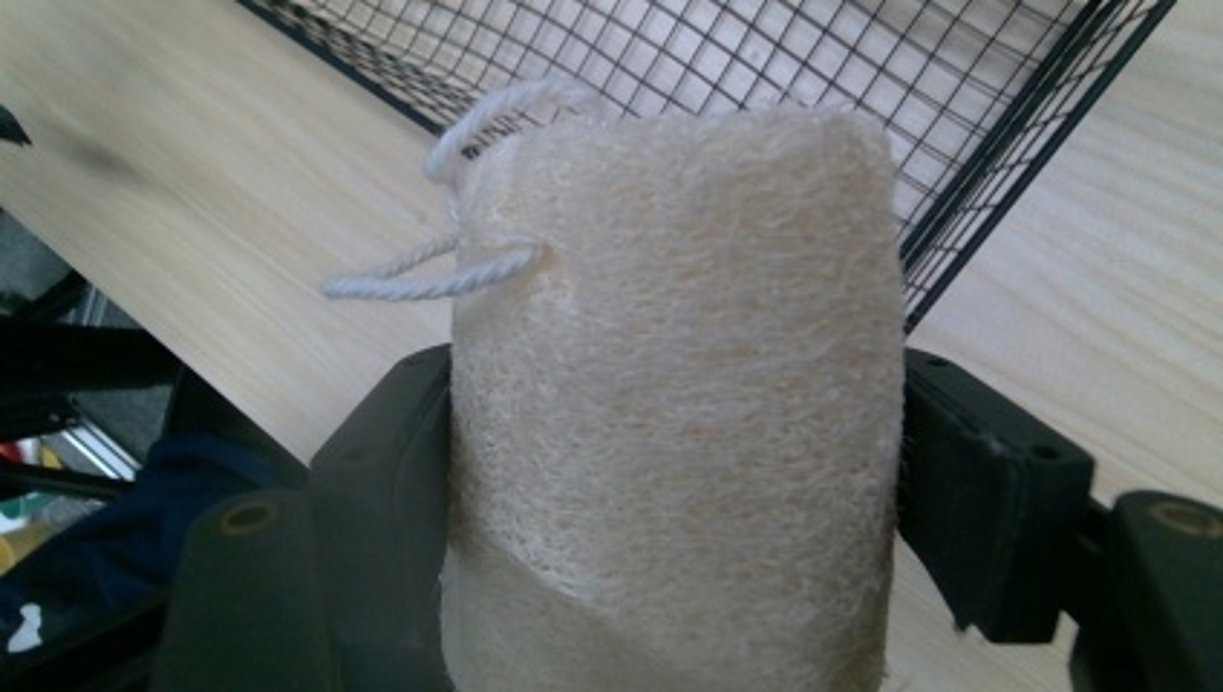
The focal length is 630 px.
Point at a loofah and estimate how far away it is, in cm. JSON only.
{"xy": [682, 373], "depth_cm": 6.8}
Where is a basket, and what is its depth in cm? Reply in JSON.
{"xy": [979, 76], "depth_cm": 21.7}
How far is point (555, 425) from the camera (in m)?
0.071
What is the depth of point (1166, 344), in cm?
21.1
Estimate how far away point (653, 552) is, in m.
0.071
